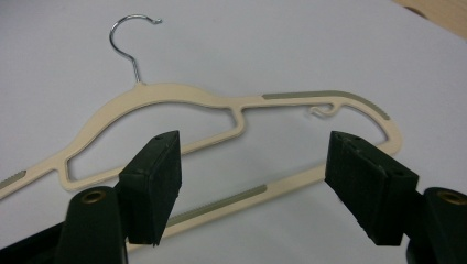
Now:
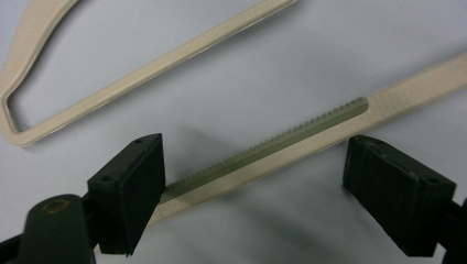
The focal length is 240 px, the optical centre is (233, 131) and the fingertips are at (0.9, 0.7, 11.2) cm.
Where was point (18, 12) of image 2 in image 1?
[90, 112]
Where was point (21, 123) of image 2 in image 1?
[72, 176]
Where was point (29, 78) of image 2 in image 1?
[84, 150]
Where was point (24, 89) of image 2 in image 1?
[79, 156]
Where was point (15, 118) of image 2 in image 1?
[69, 172]
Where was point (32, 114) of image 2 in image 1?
[80, 172]
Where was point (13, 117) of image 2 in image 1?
[68, 171]
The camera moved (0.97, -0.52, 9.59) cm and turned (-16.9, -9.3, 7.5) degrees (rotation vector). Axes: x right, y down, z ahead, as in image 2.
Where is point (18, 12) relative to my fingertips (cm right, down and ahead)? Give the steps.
In image 1: (90, 112)
Lens distortion: small
With the camera's turn undone = (90, 112) rotated by (16.9, 9.3, -7.5) degrees = (127, 58)
Parallax in x = 127 - 18 = 109 px
Pixels from centre = 127 - 233 = -106 px
Depth = (focal length * move right - pixels from centre * move ahead) / parallax = (240 * 0.97 - (-106) * 9.59) / 109 = (232.8 - (-1016.54)) / 109 = 1249.34 / 109 = 11.5 cm
Right of the camera = (x - centre x) * depth / focal length = (18 - 233) * 11.5 / 240 = -10.3 cm
Down from the camera = (y - centre y) * depth / focal length = (12 - 131) * 11.5 / 240 = -5.7 cm
From the fingertips = (right, down, depth) - fingertips = (-10.3, -5.7, 11.5) - (0.9, 0.7, 11.2) = (-11.2, -6.4, 0.3) cm
Would the fingertips close on that exact spot? no
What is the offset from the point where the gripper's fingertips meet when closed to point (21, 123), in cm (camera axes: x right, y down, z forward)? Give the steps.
In image 1: (72, 176)
Lens distortion: small
With the camera's turn undone = (72, 176) rotated by (16.9, 9.3, -7.5) degrees = (128, 120)
Parallax in x = 128 - 21 = 107 px
Pixels from centre = 128 - 233 = -105 px
Depth = (focal length * move right - pixels from centre * move ahead) / parallax = (240 * 0.97 - (-105) * 9.59) / 107 = (232.8 - (-1006.95)) / 107 = 1239.75 / 107 = 11.6 cm
Right of the camera = (x - centre x) * depth / focal length = (21 - 233) * 11.6 / 240 = -10.2 cm
Down from the camera = (y - centre y) * depth / focal length = (123 - 131) * 11.6 / 240 = -0.4 cm
From the fingertips = (right, down, depth) - fingertips = (-10.2, -0.4, 11.6) - (0.9, 0.7, 11.2) = (-11.1, -1.1, 0.4) cm
Would the fingertips close on that exact spot? no
